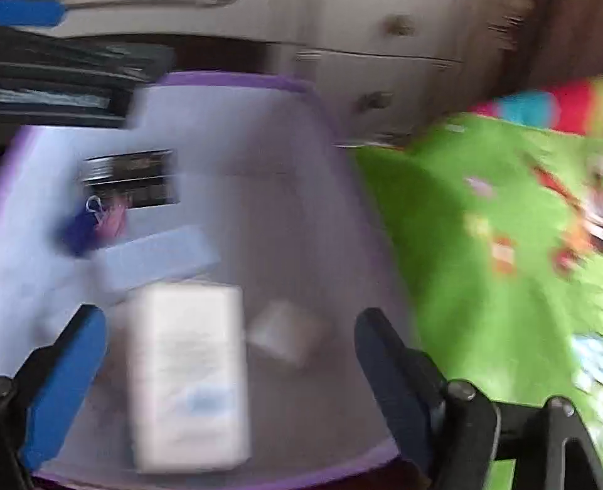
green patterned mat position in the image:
[540, 286]
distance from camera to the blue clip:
0.299 m
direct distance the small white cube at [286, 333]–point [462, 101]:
0.467 m
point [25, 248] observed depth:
0.236 m
